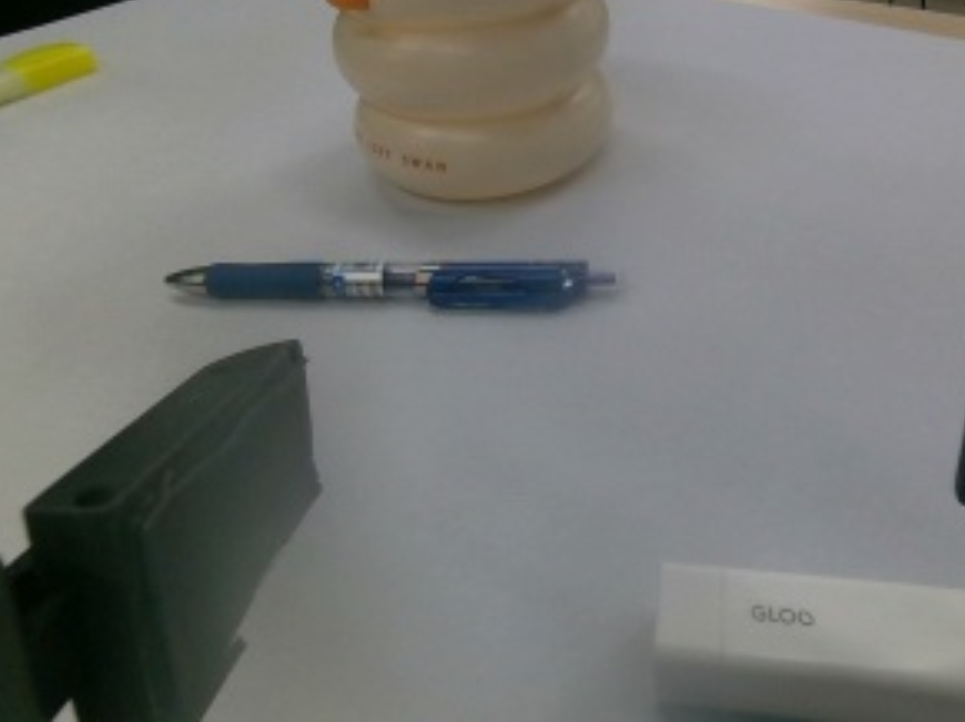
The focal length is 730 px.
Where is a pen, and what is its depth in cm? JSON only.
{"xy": [457, 284], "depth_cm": 22.3}
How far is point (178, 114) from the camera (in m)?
0.36
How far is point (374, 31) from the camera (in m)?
0.24
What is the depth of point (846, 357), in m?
0.20
